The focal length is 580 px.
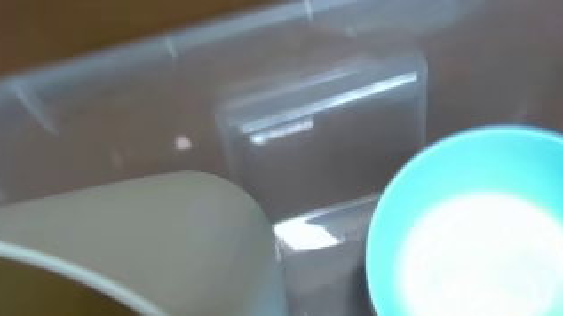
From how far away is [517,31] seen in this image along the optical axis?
0.249 meters

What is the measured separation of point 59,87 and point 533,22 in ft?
0.633

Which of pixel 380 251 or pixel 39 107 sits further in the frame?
pixel 380 251

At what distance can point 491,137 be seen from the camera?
25.3cm

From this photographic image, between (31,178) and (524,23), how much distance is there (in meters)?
0.214

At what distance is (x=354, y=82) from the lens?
0.803 ft

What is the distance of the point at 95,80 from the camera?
0.217m

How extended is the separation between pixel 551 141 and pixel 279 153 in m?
0.120

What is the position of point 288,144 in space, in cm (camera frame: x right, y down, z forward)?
(0.3, -0.6, 26.8)

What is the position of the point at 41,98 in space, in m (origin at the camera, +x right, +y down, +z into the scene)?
(-0.088, -0.021, 0.218)

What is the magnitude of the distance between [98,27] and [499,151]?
0.766 ft

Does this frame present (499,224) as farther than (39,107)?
Yes

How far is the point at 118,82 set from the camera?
21.9 cm

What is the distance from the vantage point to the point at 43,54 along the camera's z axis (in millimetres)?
347

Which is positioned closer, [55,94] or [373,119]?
[55,94]

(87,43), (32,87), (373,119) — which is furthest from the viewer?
(87,43)

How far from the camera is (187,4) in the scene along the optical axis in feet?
1.166

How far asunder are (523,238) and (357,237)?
0.087 m

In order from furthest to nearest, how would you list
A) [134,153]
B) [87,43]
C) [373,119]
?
[87,43] → [373,119] → [134,153]

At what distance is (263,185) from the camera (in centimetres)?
29.1

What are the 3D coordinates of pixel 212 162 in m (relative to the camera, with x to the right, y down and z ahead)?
(-0.031, 0.002, 0.264)

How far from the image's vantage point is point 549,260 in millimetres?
250

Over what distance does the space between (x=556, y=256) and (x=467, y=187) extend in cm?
5.0
